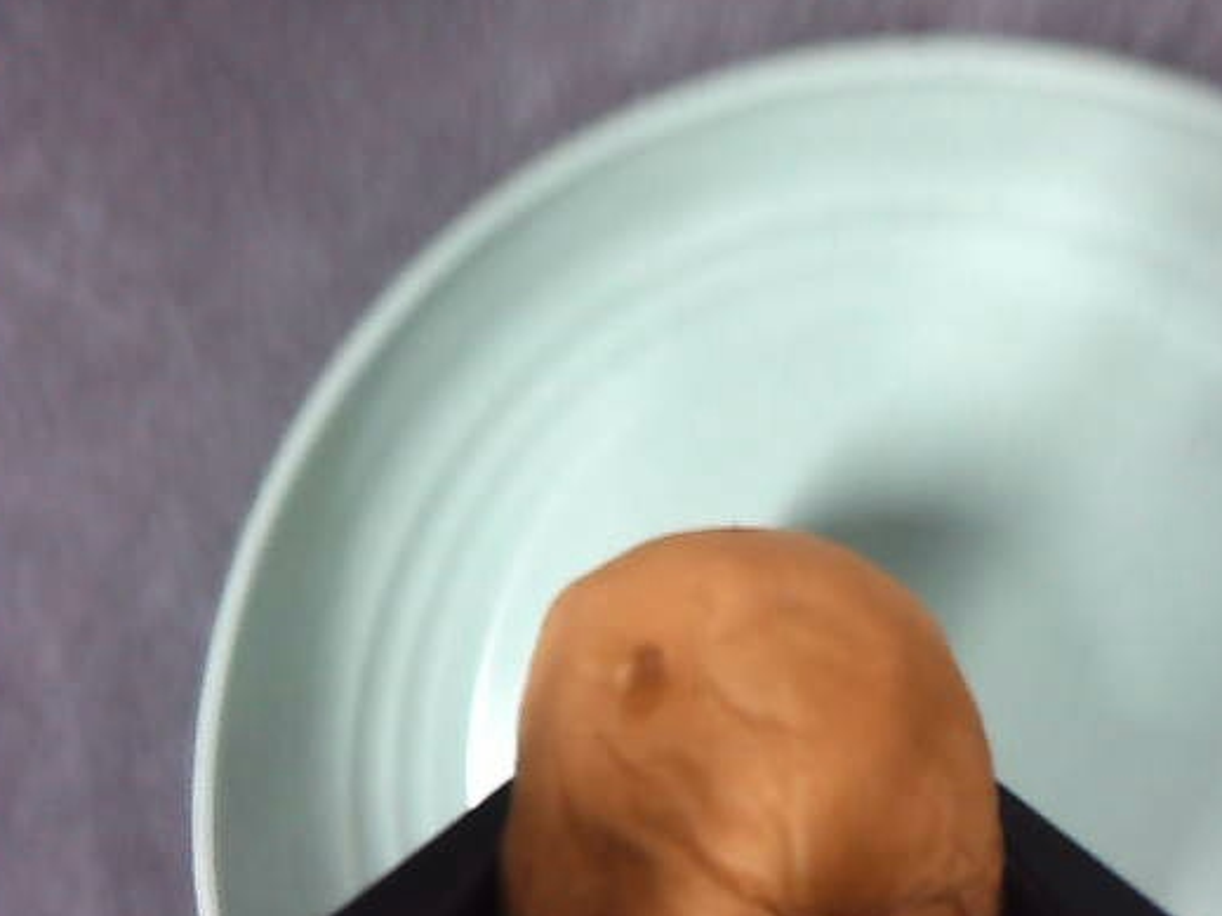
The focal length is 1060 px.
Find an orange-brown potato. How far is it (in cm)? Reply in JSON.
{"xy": [754, 863], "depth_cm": 8.5}
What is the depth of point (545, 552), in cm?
16.7
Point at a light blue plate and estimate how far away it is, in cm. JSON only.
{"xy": [1027, 321], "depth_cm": 16.2}
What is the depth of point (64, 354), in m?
0.185
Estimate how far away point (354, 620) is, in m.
0.162
